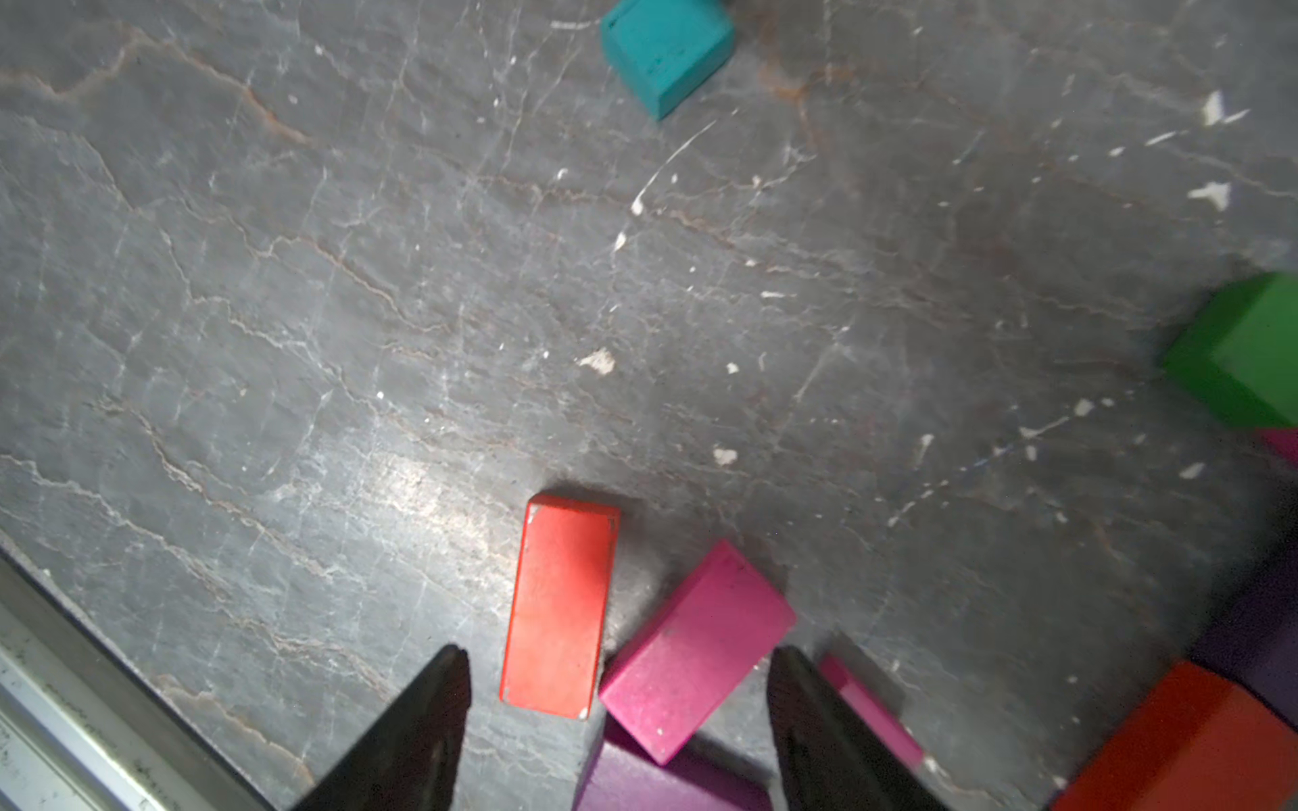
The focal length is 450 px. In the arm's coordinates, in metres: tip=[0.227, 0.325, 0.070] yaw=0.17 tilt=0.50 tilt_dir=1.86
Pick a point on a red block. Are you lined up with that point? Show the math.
Red block: pixel (570, 530)
Where the gripper would land: (639, 573)
Gap right in the image: about -0.020 m
Gap up in the image: about 0.017 m
Image right, in the arm's axes = (cos(yaw), sin(yaw)) = (cos(0.17), sin(0.17)) = (0.986, 0.169)
Image up, in the arm's axes = (-sin(yaw), cos(yaw)) = (-0.169, 0.986)
Move = gap right * image right + gap up * image up = -0.020 * (0.986, 0.169) + 0.017 * (-0.169, 0.986) = (-0.023, 0.013) m
Goal = tip + move = (0.227, 0.325) + (-0.023, 0.013) = (0.204, 0.338) m
Length of the move = sqrt((-0.023)^2 + 0.013^2) = 0.026 m
Lined up (within 0.02 m)? 0.026 >= 0.02, so no
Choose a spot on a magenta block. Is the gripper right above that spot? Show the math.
Magenta block: pixel (727, 618)
Where the gripper would land: (639, 573)
Gap right in the image: about 0.027 m
Gap up in the image: about -0.008 m
Image right, in the arm's axes = (cos(yaw), sin(yaw)) = (cos(0.17), sin(0.17)) = (0.986, 0.169)
Image up, in the arm's axes = (-sin(yaw), cos(yaw)) = (-0.169, 0.986)
Move = gap right * image right + gap up * image up = 0.027 * (0.986, 0.169) + (-0.008) * (-0.169, 0.986) = (0.028, -0.003) m
Goal = tip + move = (0.227, 0.325) + (0.028, -0.003) = (0.255, 0.322) m
Length of the move = sqrt(0.028^2 + (-0.003)^2) = 0.028 m
Lined up (within 0.02 m)? 0.028 >= 0.02, so no
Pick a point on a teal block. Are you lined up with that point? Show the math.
Teal block: pixel (669, 40)
Where the gripper would land: (639, 573)
Gap right in the image: about 0.009 m
Gap up in the image: about 0.154 m
Image right, in the arm's axes = (cos(yaw), sin(yaw)) = (cos(0.17), sin(0.17)) = (0.986, 0.169)
Image up, in the arm's axes = (-sin(yaw), cos(yaw)) = (-0.169, 0.986)
Move = gap right * image right + gap up * image up = 0.009 * (0.986, 0.169) + 0.154 * (-0.169, 0.986) = (-0.017, 0.153) m
Goal = tip + move = (0.227, 0.325) + (-0.017, 0.153) = (0.210, 0.478) m
Length of the move = sqrt((-0.017)^2 + 0.153^2) = 0.154 m
Lined up (within 0.02 m)? 0.154 >= 0.02, so no
